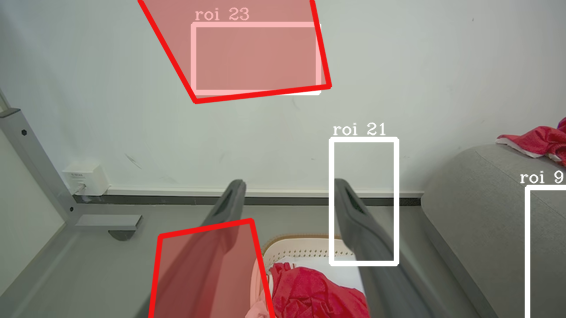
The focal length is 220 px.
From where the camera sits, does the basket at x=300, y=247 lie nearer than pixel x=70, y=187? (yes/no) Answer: Yes.
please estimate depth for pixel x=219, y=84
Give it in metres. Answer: About 0.54m.
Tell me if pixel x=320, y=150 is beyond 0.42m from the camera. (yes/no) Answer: Yes.
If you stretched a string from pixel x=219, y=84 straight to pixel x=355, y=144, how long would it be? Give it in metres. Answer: About 0.43m.
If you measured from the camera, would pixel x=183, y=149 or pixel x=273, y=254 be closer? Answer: Pixel x=273, y=254.
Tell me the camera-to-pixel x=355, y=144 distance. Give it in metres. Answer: About 0.67m.
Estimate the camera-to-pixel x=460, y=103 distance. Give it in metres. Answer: About 0.61m.
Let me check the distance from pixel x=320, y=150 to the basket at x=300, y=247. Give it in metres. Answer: About 0.30m.
